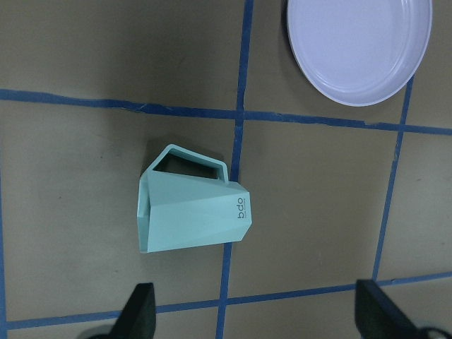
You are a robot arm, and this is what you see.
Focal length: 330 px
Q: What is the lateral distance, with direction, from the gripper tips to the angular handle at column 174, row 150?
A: About 7.0 centimeters left.
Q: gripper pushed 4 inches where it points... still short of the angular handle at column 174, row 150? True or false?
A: True.
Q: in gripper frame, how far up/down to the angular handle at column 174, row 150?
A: It's 5.8 centimeters up.
